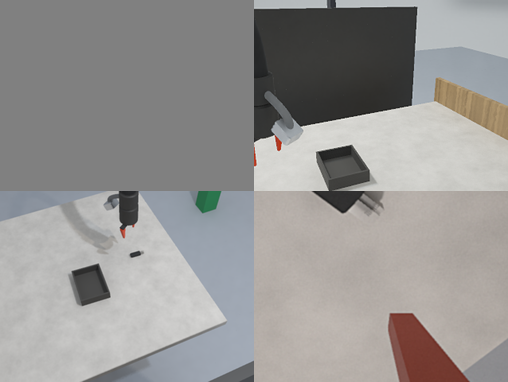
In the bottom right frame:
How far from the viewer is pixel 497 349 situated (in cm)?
149.1

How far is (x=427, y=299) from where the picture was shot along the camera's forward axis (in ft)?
0.879

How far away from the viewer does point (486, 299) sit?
0.898 ft

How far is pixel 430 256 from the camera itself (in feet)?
0.818
